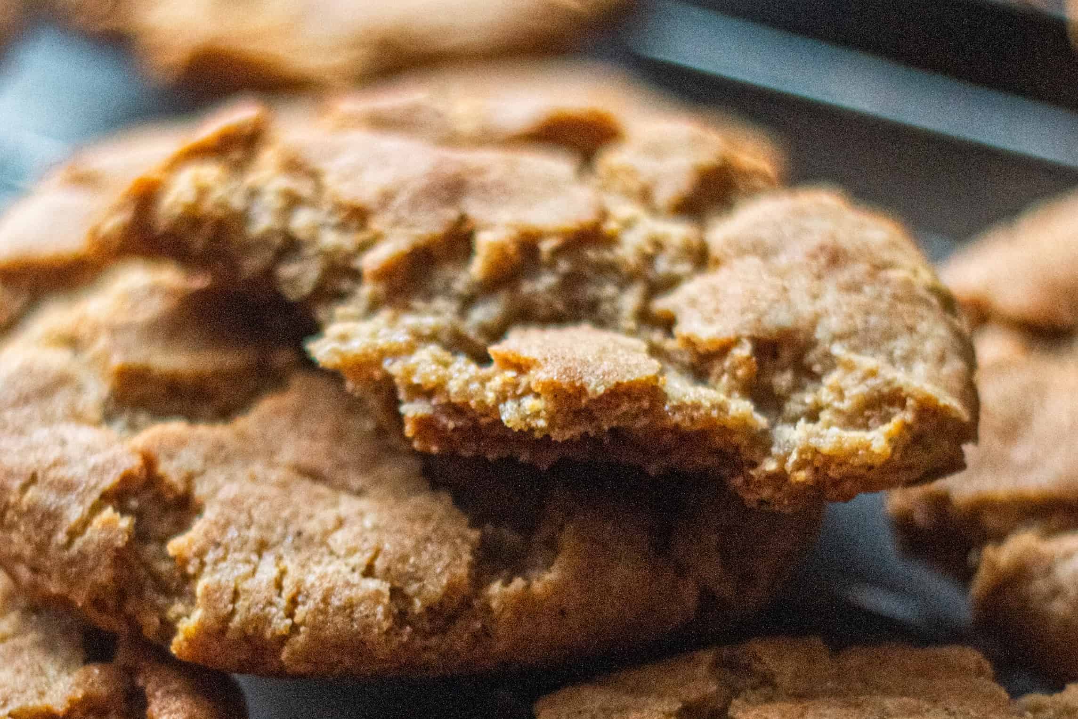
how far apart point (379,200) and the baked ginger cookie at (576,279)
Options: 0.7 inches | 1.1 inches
0.7 inches
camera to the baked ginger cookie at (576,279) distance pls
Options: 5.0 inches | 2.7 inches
5.0 inches
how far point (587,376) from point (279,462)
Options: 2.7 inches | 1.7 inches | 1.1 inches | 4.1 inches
1.1 inches
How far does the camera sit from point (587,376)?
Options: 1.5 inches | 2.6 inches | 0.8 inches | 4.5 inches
4.5 inches
